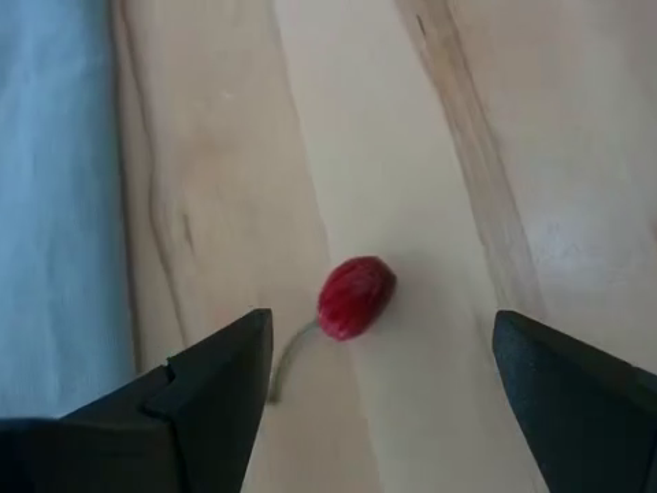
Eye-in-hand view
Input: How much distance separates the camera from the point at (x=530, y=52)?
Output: 0.133m.
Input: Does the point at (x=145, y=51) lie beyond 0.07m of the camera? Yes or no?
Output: Yes.
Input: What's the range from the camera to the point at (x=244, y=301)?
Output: 0.142m.
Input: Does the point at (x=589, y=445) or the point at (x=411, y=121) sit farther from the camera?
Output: The point at (x=411, y=121).
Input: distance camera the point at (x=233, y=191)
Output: 0.148m.
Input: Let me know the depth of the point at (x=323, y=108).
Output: 0.146m.
